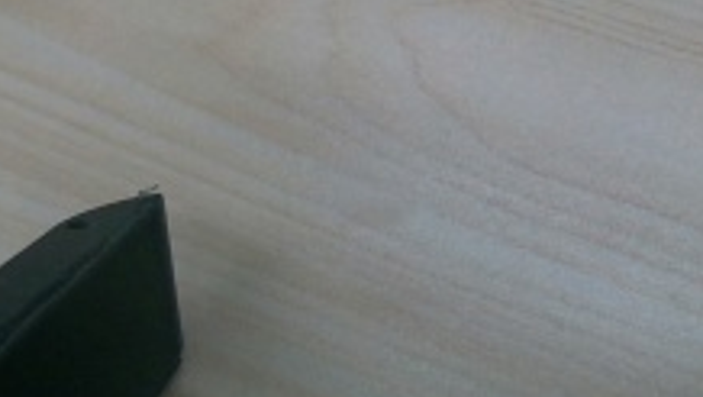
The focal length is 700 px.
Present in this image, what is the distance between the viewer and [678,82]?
0.109 meters

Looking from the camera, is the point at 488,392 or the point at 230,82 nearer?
the point at 488,392

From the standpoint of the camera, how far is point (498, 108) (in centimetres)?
11.1

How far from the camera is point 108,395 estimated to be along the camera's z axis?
73 mm

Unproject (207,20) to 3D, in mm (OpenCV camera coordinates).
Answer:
(-25, -31, 126)

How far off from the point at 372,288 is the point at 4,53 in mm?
78

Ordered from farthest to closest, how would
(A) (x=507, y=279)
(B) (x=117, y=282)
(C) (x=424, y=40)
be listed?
(C) (x=424, y=40)
(A) (x=507, y=279)
(B) (x=117, y=282)

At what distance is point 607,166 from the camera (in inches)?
4.09

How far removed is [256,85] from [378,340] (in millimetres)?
48

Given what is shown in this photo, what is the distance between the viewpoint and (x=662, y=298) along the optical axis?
0.094 m

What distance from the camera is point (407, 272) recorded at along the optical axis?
101 mm

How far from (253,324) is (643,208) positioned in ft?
0.194

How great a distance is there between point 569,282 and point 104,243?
6.0 centimetres

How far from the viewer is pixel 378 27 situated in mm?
121

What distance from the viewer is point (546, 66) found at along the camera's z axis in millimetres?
113

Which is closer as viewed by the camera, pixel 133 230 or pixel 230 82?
pixel 133 230

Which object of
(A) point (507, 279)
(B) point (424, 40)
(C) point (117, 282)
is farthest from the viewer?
(B) point (424, 40)

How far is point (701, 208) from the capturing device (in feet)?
0.325

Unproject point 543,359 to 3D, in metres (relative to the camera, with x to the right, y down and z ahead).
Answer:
(0.026, 0.022, 0.093)

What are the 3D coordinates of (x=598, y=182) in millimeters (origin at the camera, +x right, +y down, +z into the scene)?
(38, -2, 103)

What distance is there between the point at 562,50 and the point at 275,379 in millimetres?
69

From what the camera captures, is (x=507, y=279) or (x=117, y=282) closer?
(x=117, y=282)
